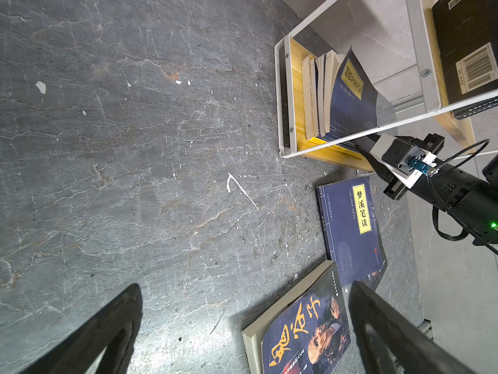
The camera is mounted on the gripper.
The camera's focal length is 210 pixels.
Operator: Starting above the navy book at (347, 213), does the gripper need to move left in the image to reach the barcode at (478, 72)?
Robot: no
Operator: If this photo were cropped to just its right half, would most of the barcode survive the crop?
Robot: yes
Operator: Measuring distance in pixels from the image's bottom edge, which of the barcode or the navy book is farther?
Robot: the barcode
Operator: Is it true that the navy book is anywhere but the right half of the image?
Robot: no
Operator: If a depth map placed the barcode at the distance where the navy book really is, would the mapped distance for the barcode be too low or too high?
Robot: too high
